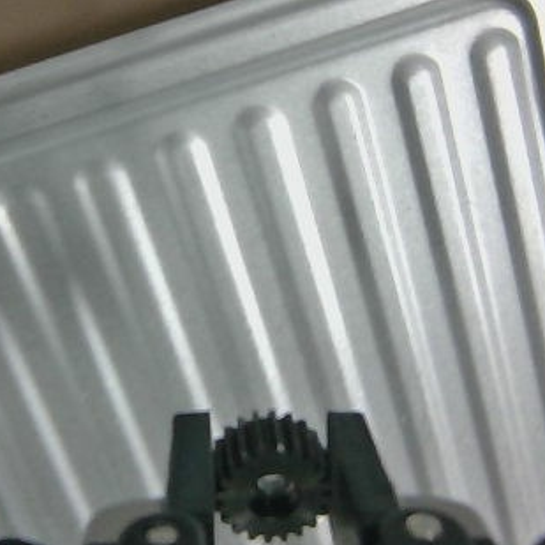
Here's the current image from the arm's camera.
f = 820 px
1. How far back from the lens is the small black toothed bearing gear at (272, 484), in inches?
5.5 in.
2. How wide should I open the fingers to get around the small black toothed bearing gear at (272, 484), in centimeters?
1.8 cm.
